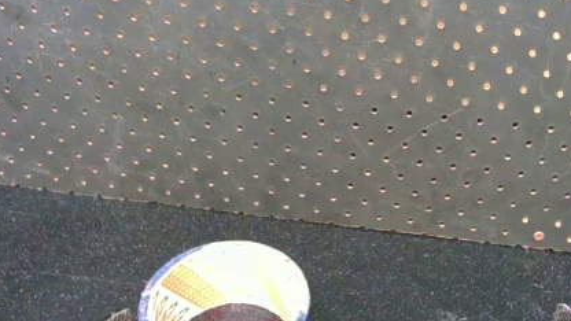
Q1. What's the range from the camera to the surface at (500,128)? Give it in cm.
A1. 31.1 centimeters.

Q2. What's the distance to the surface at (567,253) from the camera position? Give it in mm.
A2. 335 millimeters.

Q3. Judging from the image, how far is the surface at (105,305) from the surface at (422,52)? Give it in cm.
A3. 27.2 centimeters.

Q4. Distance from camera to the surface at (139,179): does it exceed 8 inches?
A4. Yes.

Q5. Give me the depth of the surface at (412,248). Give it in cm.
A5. 34.6 centimeters.

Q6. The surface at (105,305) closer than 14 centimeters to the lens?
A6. No.

